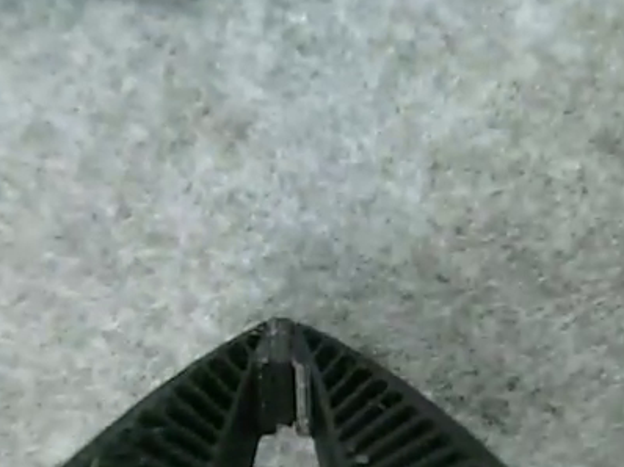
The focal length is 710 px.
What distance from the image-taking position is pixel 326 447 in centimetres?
9.7

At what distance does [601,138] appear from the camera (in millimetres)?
110

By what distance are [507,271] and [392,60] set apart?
39mm

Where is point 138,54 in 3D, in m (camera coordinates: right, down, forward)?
(-0.025, -0.026, 0.105)

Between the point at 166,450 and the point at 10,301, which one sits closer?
the point at 166,450

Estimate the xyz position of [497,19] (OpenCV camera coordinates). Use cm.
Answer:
(2.8, -3.2, 10.5)

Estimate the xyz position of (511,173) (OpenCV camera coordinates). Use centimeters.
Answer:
(3.1, -0.9, 11.1)

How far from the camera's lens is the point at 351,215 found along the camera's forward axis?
11.3 centimetres

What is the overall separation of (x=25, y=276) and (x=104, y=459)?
38mm

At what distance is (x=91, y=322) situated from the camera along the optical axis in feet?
0.38

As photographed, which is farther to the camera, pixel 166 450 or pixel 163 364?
pixel 163 364

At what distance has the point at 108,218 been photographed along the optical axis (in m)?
0.11

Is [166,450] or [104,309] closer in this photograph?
[166,450]

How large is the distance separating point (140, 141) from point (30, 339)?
0.124 ft

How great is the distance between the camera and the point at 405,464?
90 millimetres

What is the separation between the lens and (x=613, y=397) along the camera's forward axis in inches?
4.84

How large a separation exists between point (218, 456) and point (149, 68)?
5.6cm

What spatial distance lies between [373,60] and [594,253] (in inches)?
1.87

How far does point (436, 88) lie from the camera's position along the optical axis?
0.11 m

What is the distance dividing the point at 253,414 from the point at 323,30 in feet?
0.19

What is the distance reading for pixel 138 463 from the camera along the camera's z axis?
9.0cm
